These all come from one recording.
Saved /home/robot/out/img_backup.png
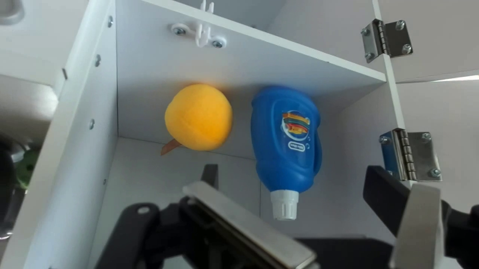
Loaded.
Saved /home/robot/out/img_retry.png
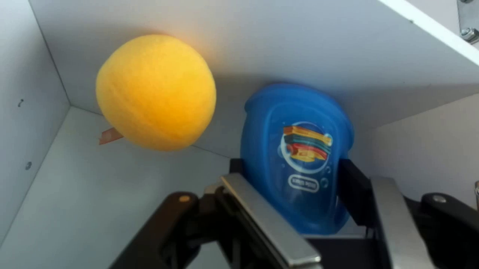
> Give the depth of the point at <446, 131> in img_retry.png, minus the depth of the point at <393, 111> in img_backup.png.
-8.9 centimetres
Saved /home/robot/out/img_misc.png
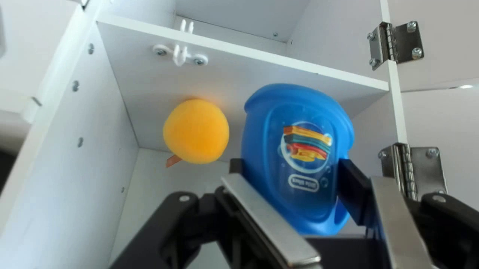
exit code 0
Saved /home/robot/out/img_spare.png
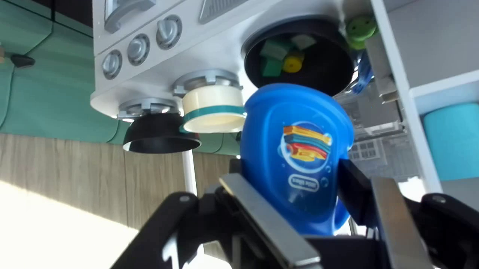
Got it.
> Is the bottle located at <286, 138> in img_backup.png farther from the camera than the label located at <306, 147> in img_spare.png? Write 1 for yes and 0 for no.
1
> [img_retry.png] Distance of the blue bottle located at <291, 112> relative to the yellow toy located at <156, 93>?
7.3 centimetres
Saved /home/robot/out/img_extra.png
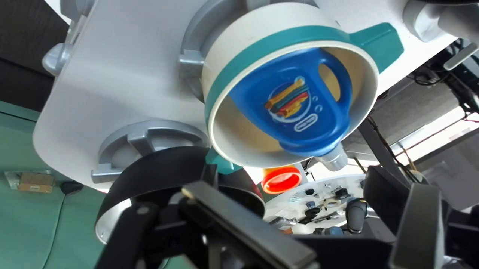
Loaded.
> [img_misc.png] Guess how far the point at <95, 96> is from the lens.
22.1 centimetres
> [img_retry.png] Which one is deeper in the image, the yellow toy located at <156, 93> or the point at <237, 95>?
the point at <237, 95>
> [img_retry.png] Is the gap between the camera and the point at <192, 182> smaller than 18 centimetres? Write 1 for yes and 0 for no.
0
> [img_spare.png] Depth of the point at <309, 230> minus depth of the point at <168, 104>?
-46.0 centimetres
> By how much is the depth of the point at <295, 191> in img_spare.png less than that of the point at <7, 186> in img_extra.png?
129.2 centimetres
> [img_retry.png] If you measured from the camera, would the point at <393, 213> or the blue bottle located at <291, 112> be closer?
the point at <393, 213>
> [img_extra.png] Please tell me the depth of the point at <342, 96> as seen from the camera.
19.4 centimetres
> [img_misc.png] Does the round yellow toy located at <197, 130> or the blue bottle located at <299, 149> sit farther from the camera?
the round yellow toy
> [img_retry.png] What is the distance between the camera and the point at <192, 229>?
10.7 centimetres
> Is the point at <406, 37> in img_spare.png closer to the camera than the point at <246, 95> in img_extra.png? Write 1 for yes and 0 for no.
0
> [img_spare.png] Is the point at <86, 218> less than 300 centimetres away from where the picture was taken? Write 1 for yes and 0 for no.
1
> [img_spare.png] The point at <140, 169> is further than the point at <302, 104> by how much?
259.4 centimetres
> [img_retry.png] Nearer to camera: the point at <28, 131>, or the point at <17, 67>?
the point at <17, 67>
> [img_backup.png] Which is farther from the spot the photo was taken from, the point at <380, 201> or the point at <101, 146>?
the point at <101, 146>
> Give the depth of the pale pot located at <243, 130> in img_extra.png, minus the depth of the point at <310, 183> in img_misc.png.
8.6 centimetres
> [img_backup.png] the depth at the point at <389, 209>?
13.7 centimetres
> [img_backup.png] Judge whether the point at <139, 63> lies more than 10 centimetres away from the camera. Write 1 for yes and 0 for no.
1
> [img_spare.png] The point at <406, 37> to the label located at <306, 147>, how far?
49.4 centimetres
